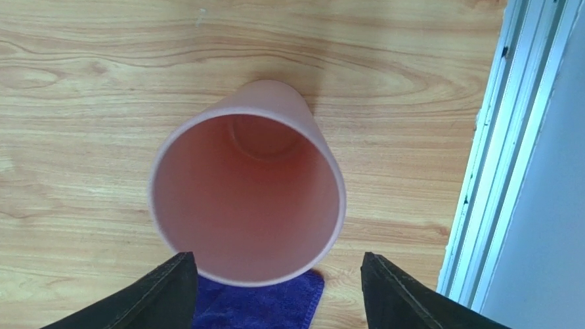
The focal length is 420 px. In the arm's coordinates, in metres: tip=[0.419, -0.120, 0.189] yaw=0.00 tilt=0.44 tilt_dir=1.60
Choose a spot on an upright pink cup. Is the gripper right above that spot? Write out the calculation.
Upright pink cup: pixel (249, 188)
Spot straight below the gripper: (283, 133)
Gap right in the picture: about -0.022 m
Gap up in the picture: about -0.024 m
Picture right, in the arm's axes = (cos(yaw), sin(yaw)) = (cos(0.00), sin(0.00)) = (1.000, 0.000)
Picture up, in the arm's axes = (-sin(yaw), cos(yaw)) = (0.000, 1.000)
Move = gap right * picture right + gap up * picture up = -0.022 * (1.000, 0.000) + (-0.024) * (0.000, 1.000) = (-0.022, -0.024) m
New position = tip + move = (0.419, -0.120) + (-0.022, -0.024) = (0.397, -0.144) m
Length of the move = sqrt((-0.022)^2 + (-0.024)^2) = 0.033 m
Lined up (within 0.02 m)? 0.033 >= 0.02, so no
